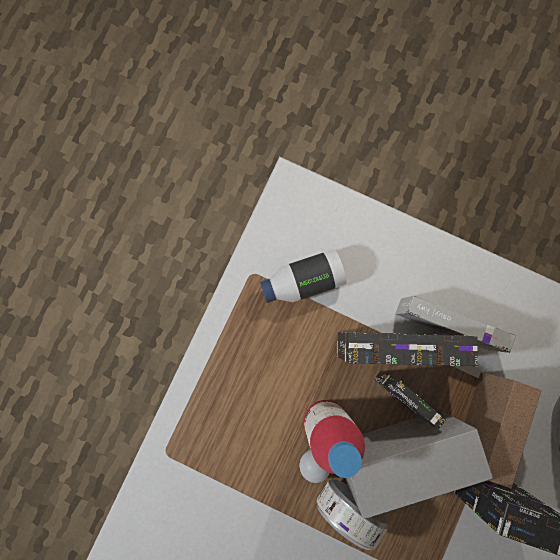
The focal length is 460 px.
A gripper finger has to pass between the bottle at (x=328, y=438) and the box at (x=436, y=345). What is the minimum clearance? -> approximately 58 mm
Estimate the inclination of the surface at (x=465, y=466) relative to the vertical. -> approximately 90 deg
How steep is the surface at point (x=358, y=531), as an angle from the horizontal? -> approximately 4 deg
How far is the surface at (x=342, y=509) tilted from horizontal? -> approximately 34 deg
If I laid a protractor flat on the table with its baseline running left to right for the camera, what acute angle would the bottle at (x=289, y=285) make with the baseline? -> approximately 19 deg
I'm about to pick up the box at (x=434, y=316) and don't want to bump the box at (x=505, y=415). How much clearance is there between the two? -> approximately 31 mm
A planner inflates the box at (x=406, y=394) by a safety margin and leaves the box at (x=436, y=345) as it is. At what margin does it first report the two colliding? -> approximately 17 mm
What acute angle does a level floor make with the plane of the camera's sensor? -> approximately 6 deg
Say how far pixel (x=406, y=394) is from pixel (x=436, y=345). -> approximately 65 mm
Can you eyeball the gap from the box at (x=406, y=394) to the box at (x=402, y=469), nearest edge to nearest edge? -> approximately 7 mm
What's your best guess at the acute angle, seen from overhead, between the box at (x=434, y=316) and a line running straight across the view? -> approximately 21 deg
